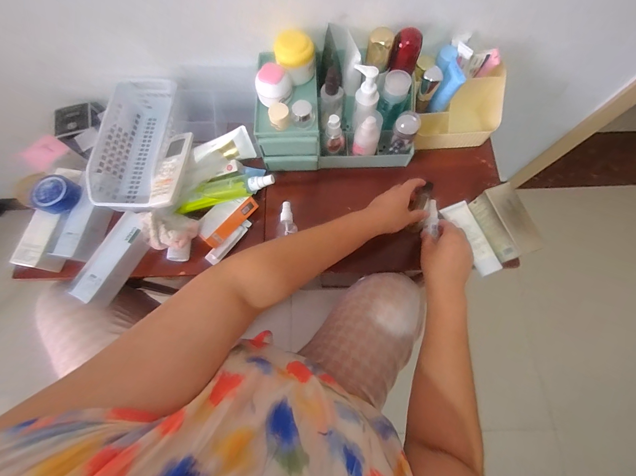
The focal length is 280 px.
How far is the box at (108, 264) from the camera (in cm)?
49.6
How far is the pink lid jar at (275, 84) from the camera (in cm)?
46.1
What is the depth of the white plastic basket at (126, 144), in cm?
55.5
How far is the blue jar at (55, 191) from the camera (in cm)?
49.4
